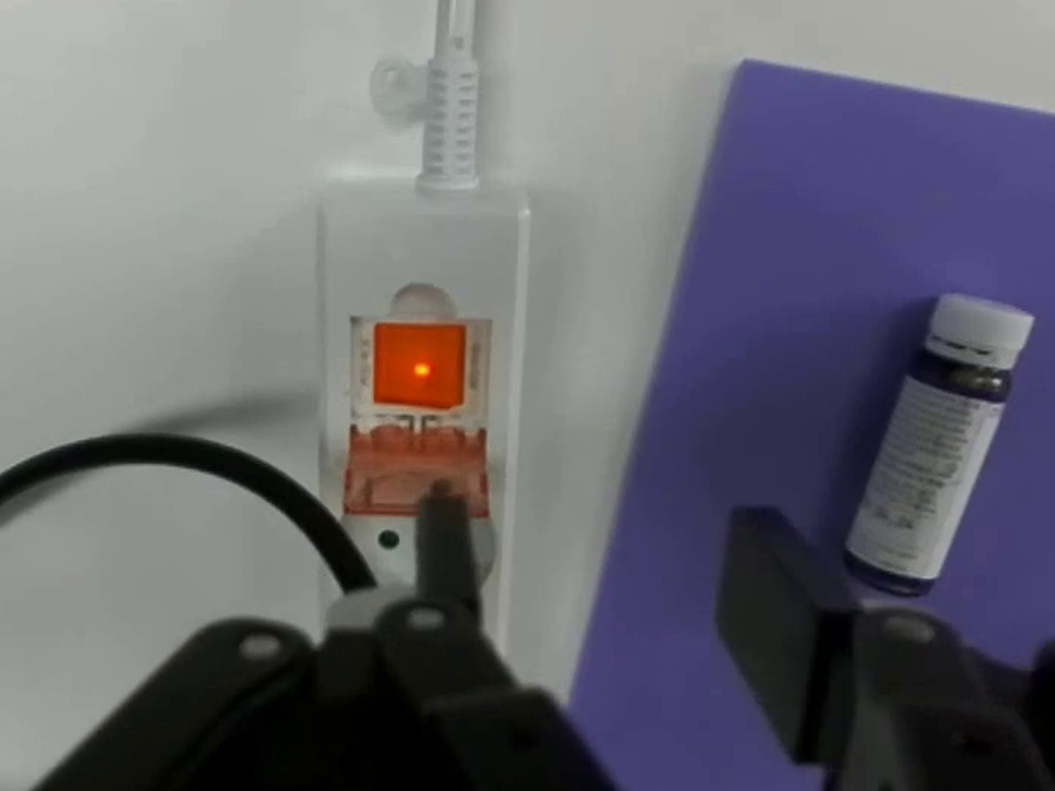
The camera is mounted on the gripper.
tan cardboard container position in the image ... No tan cardboard container in this image
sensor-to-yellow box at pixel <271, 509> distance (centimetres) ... No yellow box in this image
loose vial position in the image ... <928, 464>
